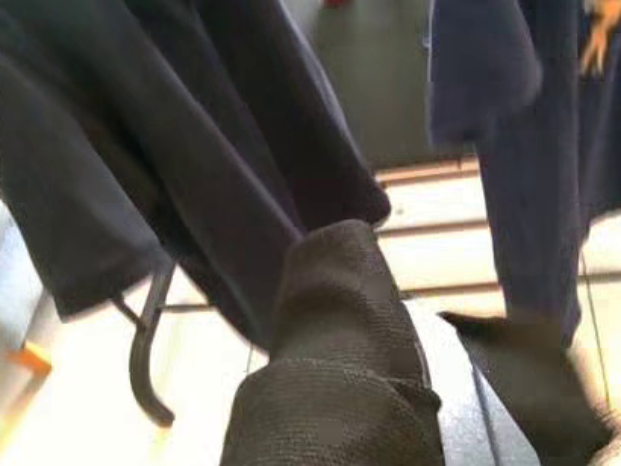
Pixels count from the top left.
Input: does the camera sit more than 20 cm from the point at (330,385)
[a] Yes
[b] No
Output: [b]
Input: does the camera sit more than 31 cm from the point at (529,203)
[a] No
[b] Yes
Output: [b]
Input: does the camera sit more than 4 cm from the point at (462,438)
[a] No
[b] Yes
Output: [b]
Input: does the camera sit more than 30 cm from the point at (53,270)
[a] No
[b] Yes
Output: [b]
Input: does the camera sit more than 20 cm from the point at (426,391)
[a] No
[b] Yes
Output: [a]
Input: does the camera sit more than 20 cm from the point at (426,439)
[a] Yes
[b] No
Output: [b]
Input: What distance is the point at (52,147) from the camera at?
[a] 26.0 cm
[b] 41.0 cm
Output: [b]
